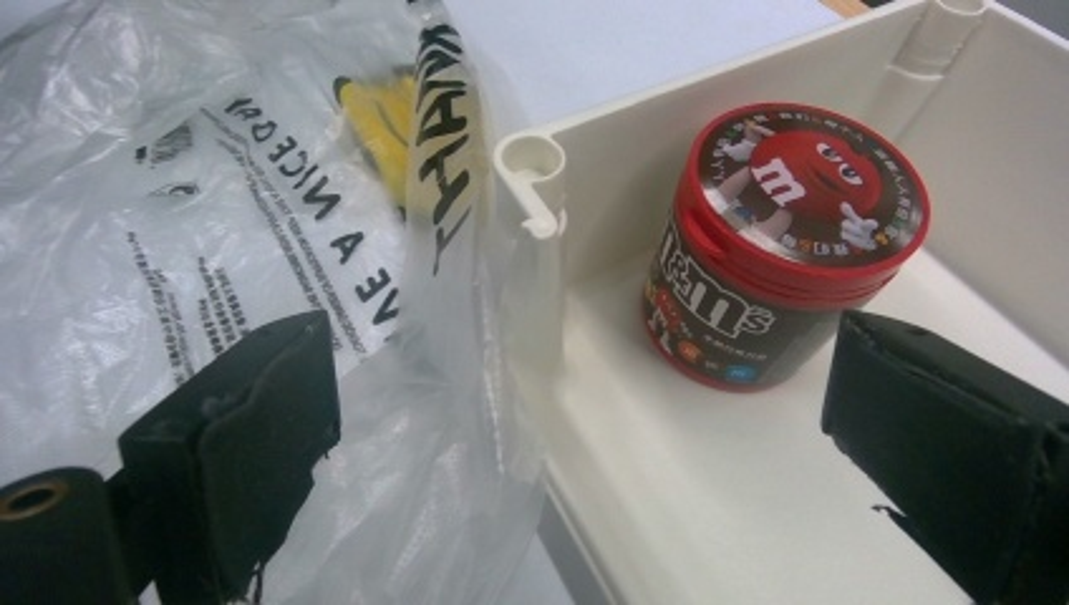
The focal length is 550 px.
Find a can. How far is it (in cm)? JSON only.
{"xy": [795, 230], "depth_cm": 13.7}
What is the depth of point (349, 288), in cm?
21.2
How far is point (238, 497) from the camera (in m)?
0.064
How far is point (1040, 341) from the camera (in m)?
0.207
